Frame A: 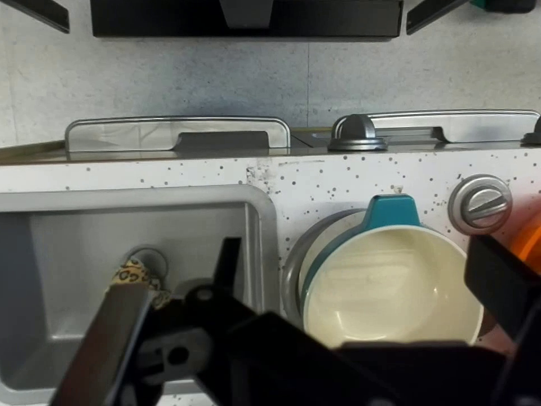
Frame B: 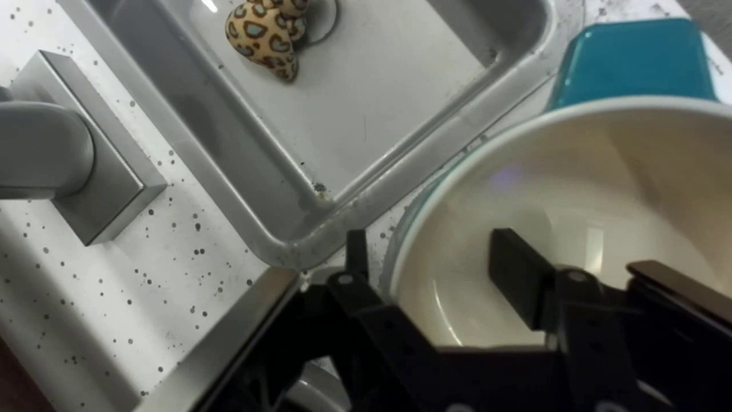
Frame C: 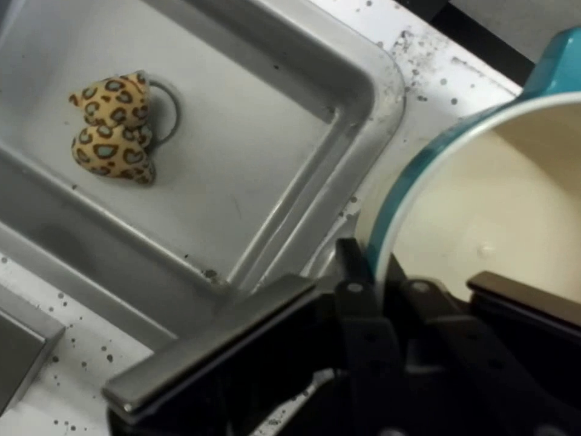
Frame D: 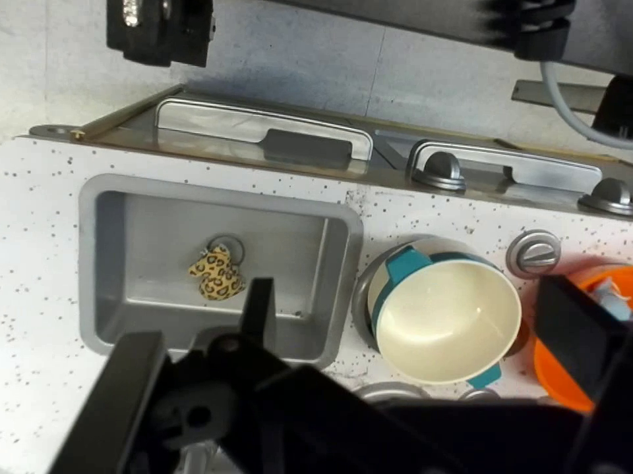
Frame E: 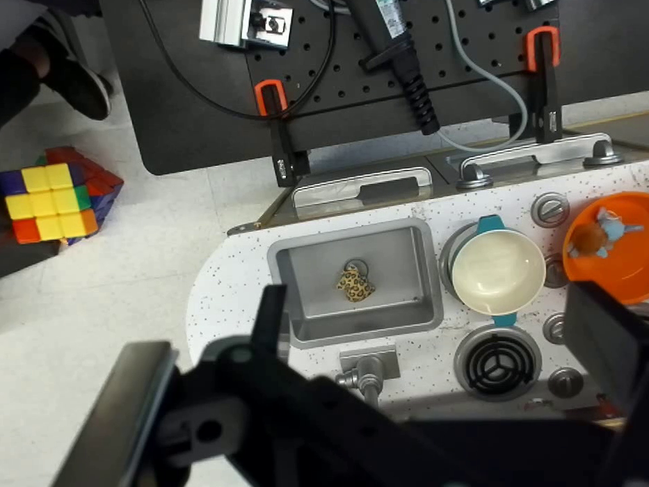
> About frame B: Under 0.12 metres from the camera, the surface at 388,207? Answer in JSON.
{"answer": false}
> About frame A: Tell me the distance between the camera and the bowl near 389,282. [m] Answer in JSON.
{"answer_m": 0.316}
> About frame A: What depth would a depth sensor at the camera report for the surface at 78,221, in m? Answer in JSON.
{"answer_m": 0.419}
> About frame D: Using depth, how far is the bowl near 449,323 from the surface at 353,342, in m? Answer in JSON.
{"answer_m": 0.109}
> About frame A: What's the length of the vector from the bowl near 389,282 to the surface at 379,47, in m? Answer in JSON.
{"answer_m": 0.700}
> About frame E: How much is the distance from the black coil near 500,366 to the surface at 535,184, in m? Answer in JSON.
{"answer_m": 0.286}
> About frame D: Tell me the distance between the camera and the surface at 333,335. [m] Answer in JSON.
{"answer_m": 0.504}
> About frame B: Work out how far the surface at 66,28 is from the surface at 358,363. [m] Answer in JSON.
{"answer_m": 0.259}
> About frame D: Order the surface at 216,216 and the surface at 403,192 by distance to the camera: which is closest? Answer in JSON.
{"answer": "surface at 403,192"}
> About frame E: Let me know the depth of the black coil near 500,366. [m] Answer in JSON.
{"answer_m": 0.789}
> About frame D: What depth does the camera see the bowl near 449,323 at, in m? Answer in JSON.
{"answer_m": 0.451}
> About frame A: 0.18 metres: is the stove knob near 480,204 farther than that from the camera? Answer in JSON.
{"answer": true}
